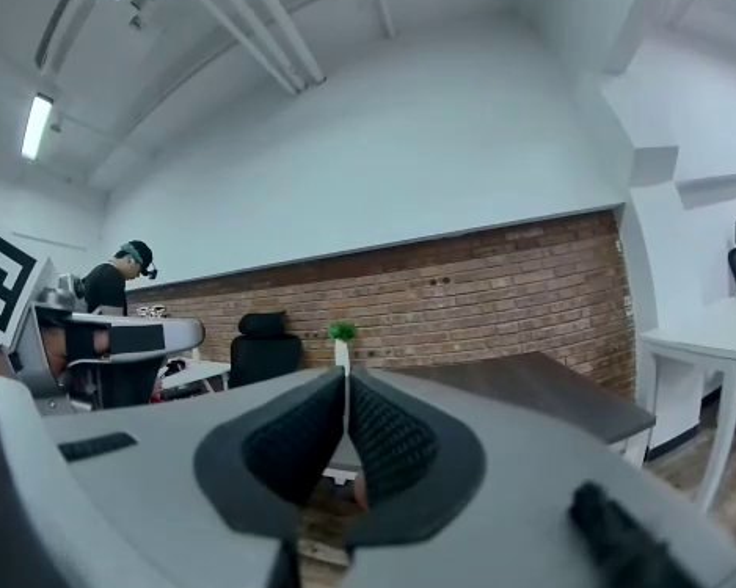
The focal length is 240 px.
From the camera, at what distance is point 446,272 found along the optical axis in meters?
1.281

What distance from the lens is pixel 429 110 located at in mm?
1173

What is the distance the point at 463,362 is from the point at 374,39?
243.9cm

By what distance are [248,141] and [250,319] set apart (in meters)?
1.415

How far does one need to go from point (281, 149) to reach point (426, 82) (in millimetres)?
1118

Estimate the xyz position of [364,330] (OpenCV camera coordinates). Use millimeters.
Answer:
(-17, 212, 1396)

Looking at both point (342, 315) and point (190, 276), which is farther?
point (190, 276)

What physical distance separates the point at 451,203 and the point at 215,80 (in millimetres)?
2409

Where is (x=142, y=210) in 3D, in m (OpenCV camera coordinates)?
(-2.671, -0.890, 1.969)

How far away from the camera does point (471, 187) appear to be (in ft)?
3.672

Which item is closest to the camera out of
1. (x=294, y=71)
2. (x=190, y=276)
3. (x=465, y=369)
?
(x=465, y=369)

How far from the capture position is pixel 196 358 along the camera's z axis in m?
1.621

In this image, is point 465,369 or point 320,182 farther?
point 320,182

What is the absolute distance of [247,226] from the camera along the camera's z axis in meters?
1.488

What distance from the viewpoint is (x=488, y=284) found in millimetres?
1224

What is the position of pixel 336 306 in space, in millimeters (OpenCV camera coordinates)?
(-189, 79, 1443)

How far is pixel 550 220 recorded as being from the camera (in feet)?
3.698

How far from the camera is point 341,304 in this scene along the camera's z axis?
4.708ft

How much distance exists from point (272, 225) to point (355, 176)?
0.630 m

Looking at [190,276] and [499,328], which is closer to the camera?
[499,328]

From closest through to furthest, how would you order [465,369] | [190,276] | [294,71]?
[465,369], [294,71], [190,276]

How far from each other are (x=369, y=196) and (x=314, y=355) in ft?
3.354

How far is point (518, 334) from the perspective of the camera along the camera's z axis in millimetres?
1182
